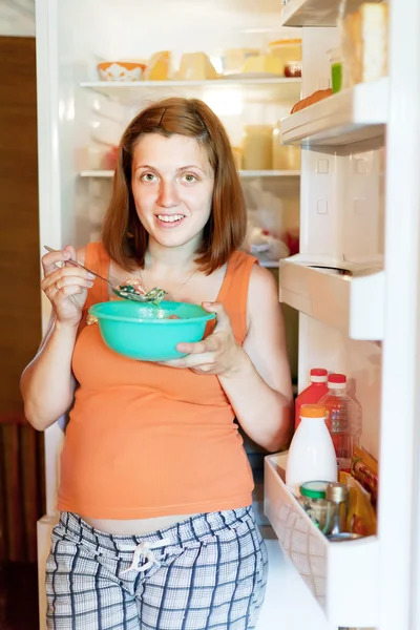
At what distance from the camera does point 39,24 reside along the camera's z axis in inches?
68.3

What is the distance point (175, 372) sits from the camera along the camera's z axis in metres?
1.30

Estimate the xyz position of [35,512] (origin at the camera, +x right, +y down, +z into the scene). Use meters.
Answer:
(-0.58, 0.66, 2.57)

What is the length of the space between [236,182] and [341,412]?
1.49ft

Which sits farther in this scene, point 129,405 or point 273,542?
point 273,542

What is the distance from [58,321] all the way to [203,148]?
391 millimetres

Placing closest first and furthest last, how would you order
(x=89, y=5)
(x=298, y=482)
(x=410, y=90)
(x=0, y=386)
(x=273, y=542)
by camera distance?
(x=410, y=90)
(x=298, y=482)
(x=273, y=542)
(x=89, y=5)
(x=0, y=386)

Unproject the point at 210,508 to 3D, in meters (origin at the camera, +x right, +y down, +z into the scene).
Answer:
(0.00, 0.32, 1.27)

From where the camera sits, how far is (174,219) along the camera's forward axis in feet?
4.28

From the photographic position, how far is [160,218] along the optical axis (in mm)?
1306

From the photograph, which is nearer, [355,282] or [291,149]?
[355,282]

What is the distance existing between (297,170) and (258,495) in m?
0.86

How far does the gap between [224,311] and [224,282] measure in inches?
8.4

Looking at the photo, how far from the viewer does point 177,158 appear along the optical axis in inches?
51.6

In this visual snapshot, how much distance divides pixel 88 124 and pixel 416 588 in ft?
4.95

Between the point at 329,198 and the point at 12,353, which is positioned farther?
the point at 12,353

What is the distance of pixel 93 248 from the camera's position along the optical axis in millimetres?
1485

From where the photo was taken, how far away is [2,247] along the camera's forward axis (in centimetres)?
248

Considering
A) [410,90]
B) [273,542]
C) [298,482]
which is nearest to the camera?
[410,90]

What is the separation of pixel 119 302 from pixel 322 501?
1.61 feet

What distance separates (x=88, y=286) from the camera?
1256 mm

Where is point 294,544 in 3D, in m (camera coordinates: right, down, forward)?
(0.13, 0.34, 1.16)

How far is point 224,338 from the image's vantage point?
1157 mm
